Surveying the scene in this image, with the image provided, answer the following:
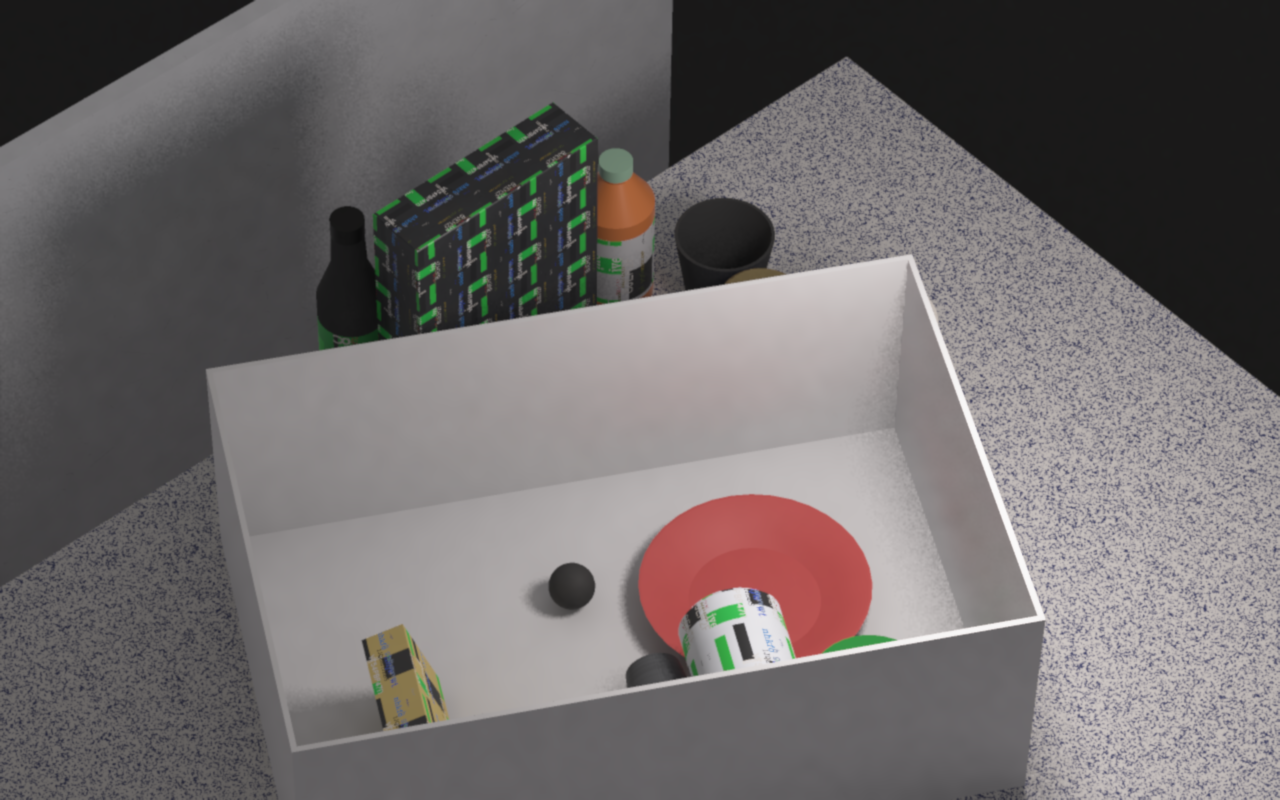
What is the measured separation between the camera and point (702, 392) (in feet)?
12.93

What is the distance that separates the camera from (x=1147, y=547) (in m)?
3.95

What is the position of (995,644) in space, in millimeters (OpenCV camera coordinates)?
(280, 192, 3629)

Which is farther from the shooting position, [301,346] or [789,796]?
[301,346]

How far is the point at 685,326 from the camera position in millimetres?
3871

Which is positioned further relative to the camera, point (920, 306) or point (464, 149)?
point (464, 149)

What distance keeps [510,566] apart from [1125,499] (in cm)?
53.6

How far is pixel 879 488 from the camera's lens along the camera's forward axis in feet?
13.09

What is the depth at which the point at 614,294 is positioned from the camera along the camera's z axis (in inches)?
161.41

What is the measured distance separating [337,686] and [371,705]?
0.115 feet

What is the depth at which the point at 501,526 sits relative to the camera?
3.96 meters

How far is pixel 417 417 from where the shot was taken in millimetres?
3880

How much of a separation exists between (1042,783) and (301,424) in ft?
2.24

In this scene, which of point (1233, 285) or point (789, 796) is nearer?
point (789, 796)

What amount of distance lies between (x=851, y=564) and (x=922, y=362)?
7.20 inches

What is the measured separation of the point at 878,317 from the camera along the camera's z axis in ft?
12.86

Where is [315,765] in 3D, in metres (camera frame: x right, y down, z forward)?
(-0.250, 0.281, 3.546)

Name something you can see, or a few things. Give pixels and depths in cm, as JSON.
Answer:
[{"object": "plate", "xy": [761, 559], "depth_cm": 393.1}, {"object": "box", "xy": [493, 233], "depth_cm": 388.0}]
